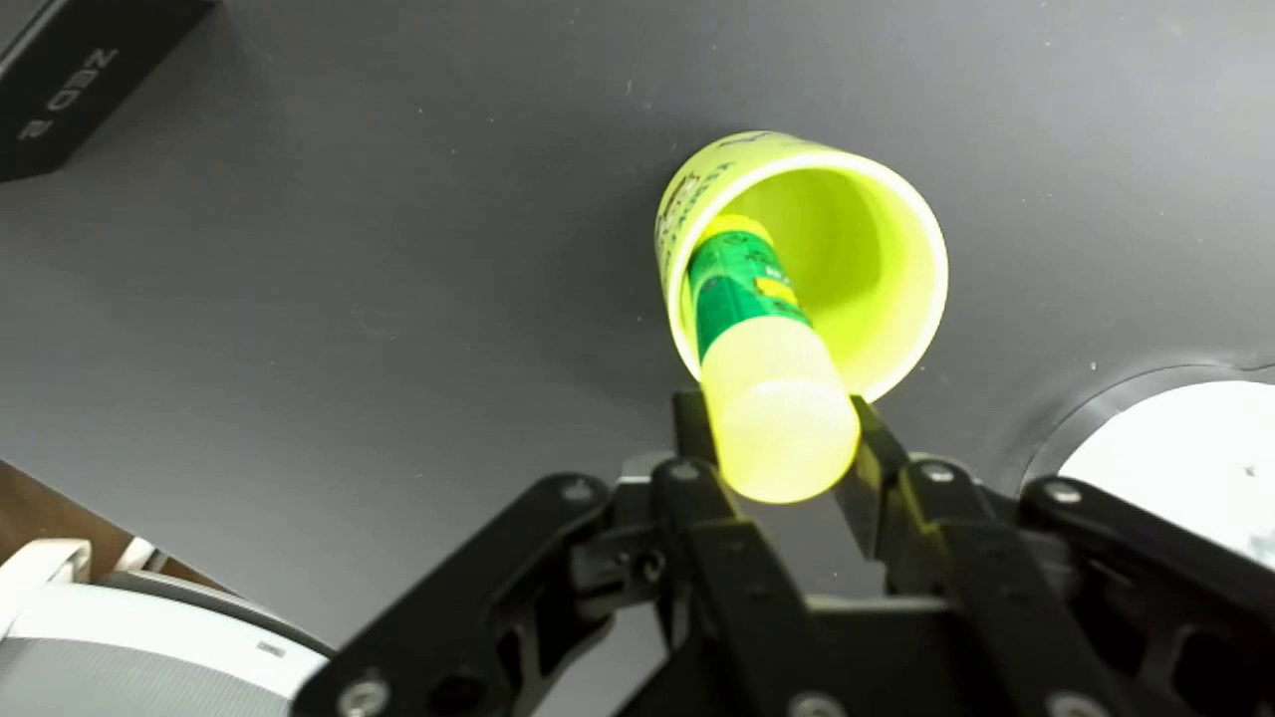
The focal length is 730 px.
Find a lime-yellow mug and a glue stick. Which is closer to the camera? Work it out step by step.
Lime-yellow mug: pixel (843, 212), depth ≈ 27.7 cm
Glue stick: pixel (781, 411), depth ≈ 14.6 cm
Comparison: 14.6 < 27.7
Closer to the camera: glue stick
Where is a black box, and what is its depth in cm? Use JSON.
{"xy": [86, 48], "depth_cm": 23.1}
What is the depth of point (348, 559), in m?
0.372
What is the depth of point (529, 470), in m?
0.356
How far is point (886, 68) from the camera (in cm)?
29.0
